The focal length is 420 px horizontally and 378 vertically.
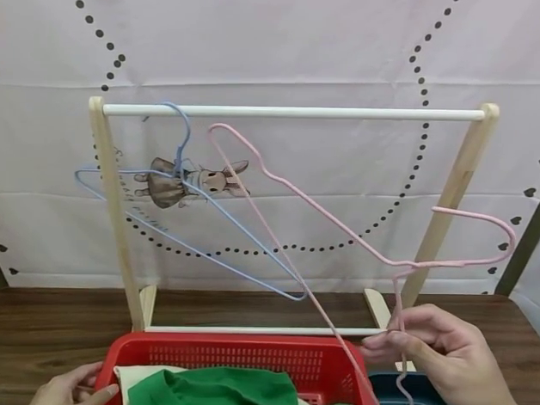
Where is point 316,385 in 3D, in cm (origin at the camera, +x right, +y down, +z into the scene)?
(6.8, 29.8, 61.7)

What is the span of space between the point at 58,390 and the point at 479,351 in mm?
434

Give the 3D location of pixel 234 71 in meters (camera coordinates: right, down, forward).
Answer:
(-0.047, -0.189, 0.544)

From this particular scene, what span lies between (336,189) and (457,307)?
375 mm

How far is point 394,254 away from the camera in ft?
2.493

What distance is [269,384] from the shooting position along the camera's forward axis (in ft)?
1.949

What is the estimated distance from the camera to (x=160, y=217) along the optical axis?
0.656 meters

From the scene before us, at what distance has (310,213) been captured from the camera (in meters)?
0.708

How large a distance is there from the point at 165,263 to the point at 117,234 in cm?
21.3

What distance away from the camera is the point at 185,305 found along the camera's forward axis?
0.741 metres

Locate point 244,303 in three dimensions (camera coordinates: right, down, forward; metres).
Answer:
(-0.046, 0.199, 0.738)

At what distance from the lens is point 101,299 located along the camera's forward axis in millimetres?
767

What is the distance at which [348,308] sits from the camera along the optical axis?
767 mm

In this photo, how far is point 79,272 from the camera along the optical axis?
769 mm

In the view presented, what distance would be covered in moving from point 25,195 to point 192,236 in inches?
10.59

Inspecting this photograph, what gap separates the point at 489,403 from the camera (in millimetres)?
348
